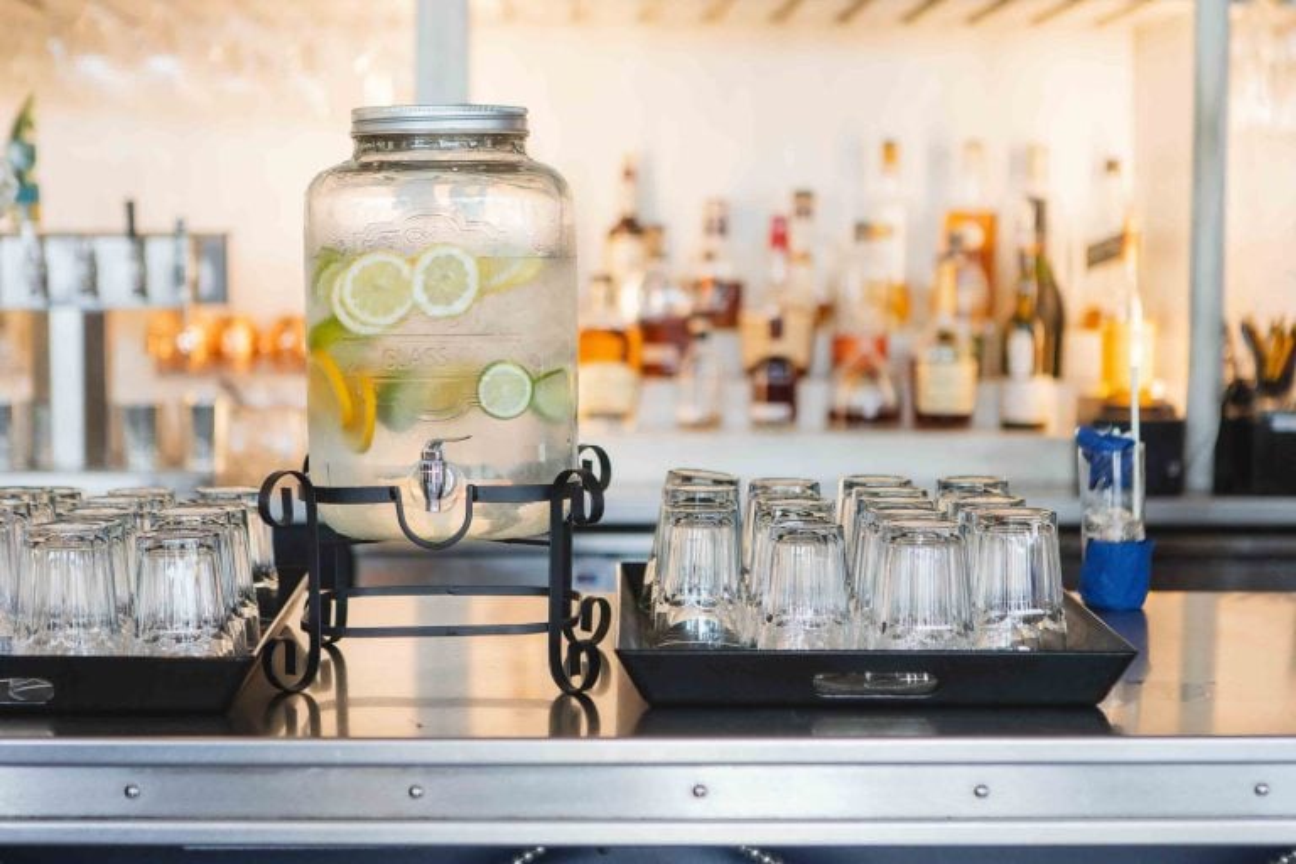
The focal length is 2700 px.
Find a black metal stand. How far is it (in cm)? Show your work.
Location: (336, 596)
Opposite edges: (306, 576), (606, 599)
Apparent size = √((606 − 306)² + (599 − 576)²) = 301 px
Actual size ≈ 24.3 cm
Depth = focal length × actual size / apparent size = 2700 × 24.3 / 301 = 218.0 cm
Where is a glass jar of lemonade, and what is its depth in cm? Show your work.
Location: (441, 321)
Opposite edges: (437, 537), (441, 105)
Apparent size = √((441 − 437)² + (537 − 105)²) = 432 px
Actual size ≈ 34.8 cm
Depth = focal length × actual size / apparent size = 2700 × 34.8 / 432 = 217.5 cm
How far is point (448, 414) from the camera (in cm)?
216.0
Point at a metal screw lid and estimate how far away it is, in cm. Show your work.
Location: (439, 120)
Opposite edges: (351, 120), (525, 118)
Apparent size = √((525 − 351)² + (120 − 118)²) = 174 px
Actual size ≈ 14.2 cm
Depth = focal length × actual size / apparent size = 2700 × 14.2 / 174 = 220.3 cm
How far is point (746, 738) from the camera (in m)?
2.037
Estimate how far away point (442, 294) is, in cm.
216.0
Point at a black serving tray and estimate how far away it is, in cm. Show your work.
Location: (869, 670)
Opposite edges: (621, 660), (1123, 670)
Apparent size = √((1123 − 621)² + (670 − 660)²) = 502 px
Actual size ≈ 39.3 cm
Depth = focal length × actual size / apparent size = 2700 × 39.3 / 502 = 211.4 cm
